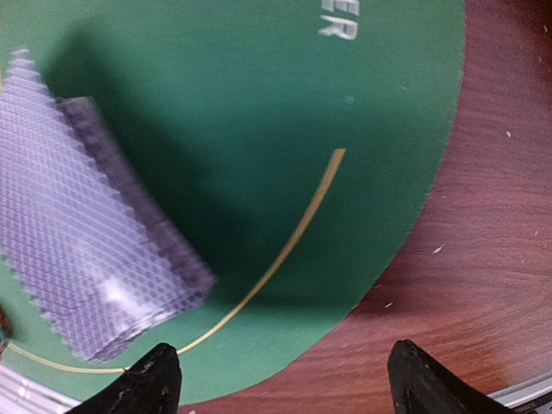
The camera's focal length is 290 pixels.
Looking at this photo, what's the depth of pixel column 105, row 247?
Options: 15.7 cm | 7.7 cm | 32.0 cm
=> 7.7 cm
Looking at this photo, what's the depth of pixel column 185, row 227?
Options: 20.8 cm | 10.5 cm
=> 10.5 cm
Looking at this photo, what's the depth of pixel column 461, row 361?
Options: 56.7 cm | 12.6 cm | 26.8 cm | 6.0 cm
=> 12.6 cm
Looking at this photo, what's the depth of pixel column 302, row 245?
Options: 7.1 cm | 10.6 cm | 23.5 cm | 15.8 cm
=> 10.6 cm
Looking at this photo, what's the depth of pixel column 224, row 180?
Options: 21.1 cm | 10.0 cm
=> 10.0 cm
Looking at this photo, what's the depth of pixel column 438, row 257?
Options: 18.6 cm | 10.8 cm
=> 10.8 cm
